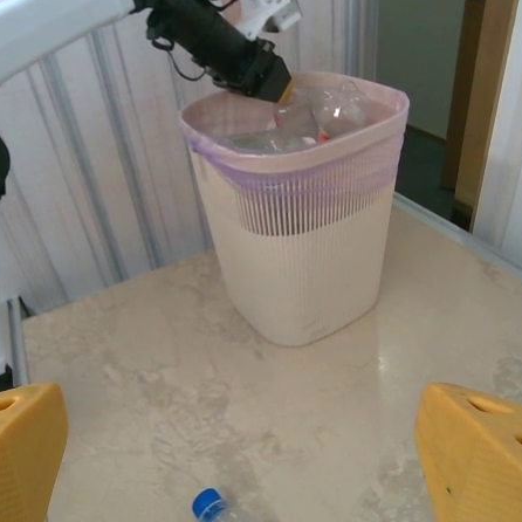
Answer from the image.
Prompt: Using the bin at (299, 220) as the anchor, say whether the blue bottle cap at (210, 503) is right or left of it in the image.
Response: left

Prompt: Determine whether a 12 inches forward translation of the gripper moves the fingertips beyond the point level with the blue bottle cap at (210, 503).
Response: Yes.

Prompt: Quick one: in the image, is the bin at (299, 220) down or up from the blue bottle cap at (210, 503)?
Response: up

